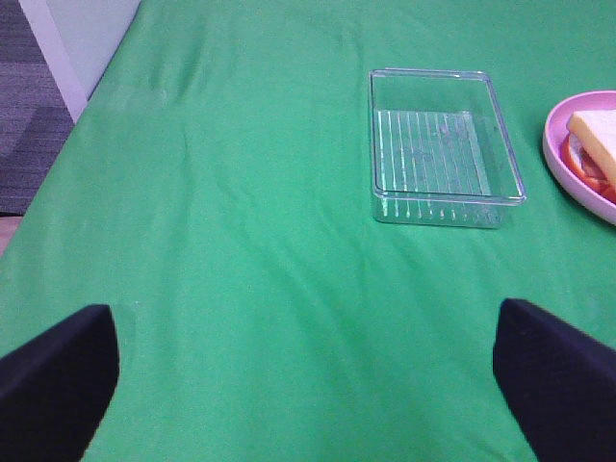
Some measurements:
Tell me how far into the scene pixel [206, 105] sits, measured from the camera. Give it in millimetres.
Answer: 567 mm
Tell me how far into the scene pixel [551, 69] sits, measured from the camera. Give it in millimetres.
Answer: 628 mm
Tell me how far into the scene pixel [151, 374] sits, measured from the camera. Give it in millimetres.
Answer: 362 mm
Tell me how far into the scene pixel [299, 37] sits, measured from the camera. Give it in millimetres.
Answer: 668 mm
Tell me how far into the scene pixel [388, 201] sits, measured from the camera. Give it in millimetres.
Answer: 459 mm
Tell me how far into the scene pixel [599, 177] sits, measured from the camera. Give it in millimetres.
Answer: 472 mm
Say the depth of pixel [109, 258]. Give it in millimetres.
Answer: 426 mm
